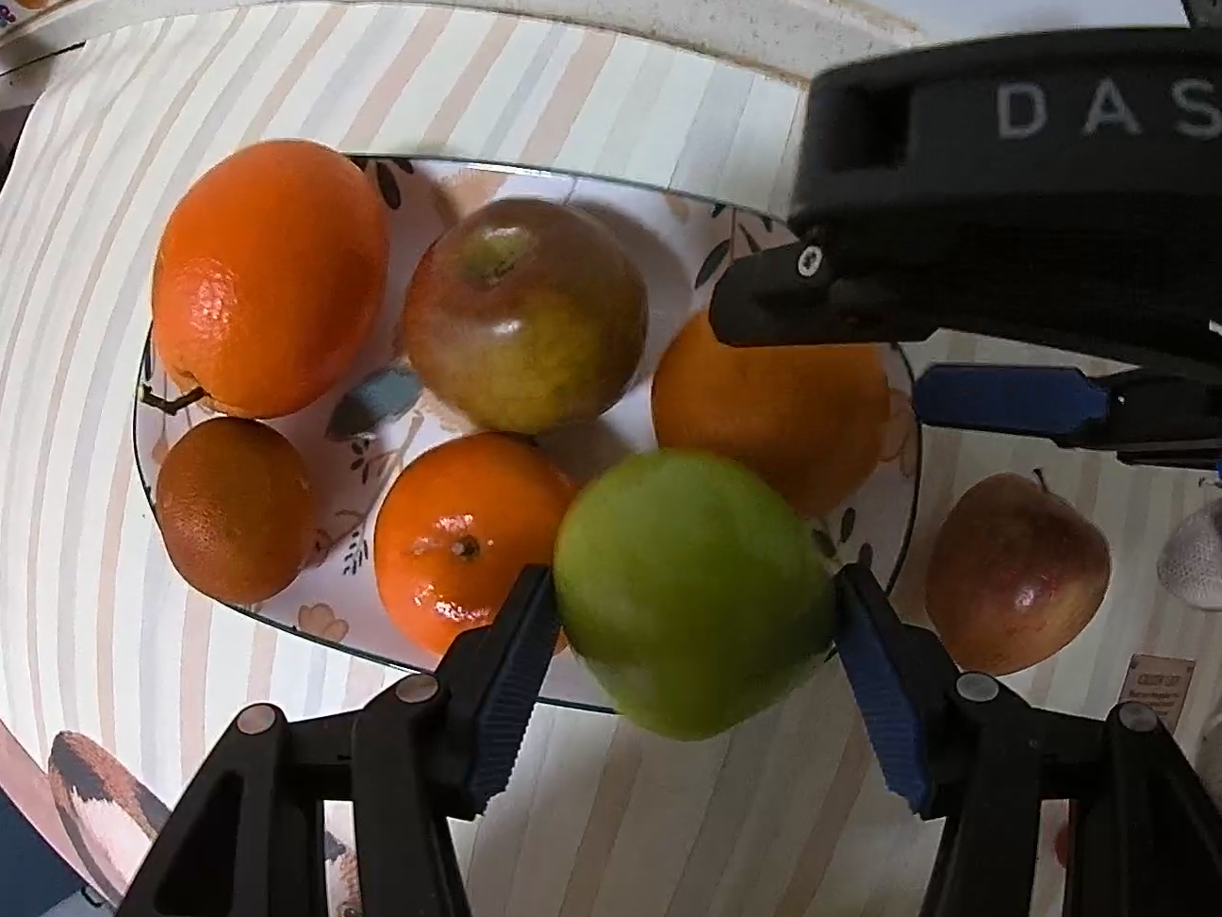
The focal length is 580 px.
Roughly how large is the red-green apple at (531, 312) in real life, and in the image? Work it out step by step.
Actual span ≈ 5.8 cm
Edge pixels: (458, 413), (598, 223)
Span in pixels = √((598 − 458)² + (413 − 223)²) = 236 px
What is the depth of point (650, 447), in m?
0.181
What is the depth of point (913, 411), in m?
0.171
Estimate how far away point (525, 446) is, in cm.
14.2
